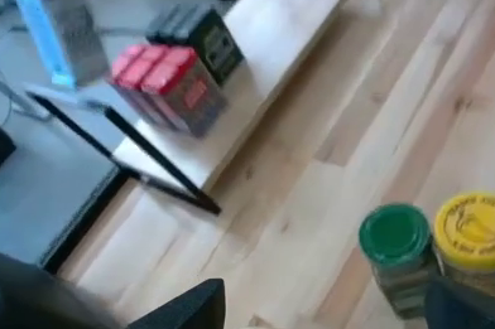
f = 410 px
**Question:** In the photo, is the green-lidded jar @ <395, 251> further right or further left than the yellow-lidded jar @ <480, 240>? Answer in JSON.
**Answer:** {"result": "left"}

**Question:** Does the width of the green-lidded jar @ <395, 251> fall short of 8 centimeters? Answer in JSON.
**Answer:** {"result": true}

